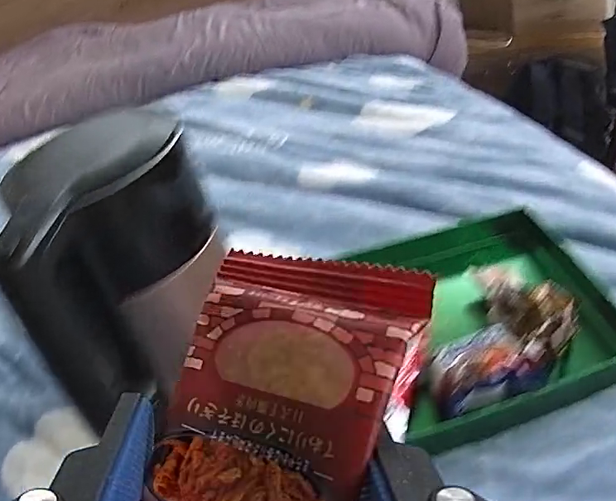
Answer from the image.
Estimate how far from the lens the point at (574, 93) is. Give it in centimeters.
144.2
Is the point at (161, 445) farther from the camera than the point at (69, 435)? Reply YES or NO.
NO
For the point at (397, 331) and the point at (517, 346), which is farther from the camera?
point at (517, 346)
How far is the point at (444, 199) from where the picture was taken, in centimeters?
58.3
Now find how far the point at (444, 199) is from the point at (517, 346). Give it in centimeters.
26.0
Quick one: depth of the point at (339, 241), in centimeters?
55.7
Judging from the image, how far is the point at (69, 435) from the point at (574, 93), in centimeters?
165.0
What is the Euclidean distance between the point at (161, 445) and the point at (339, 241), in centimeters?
46.0
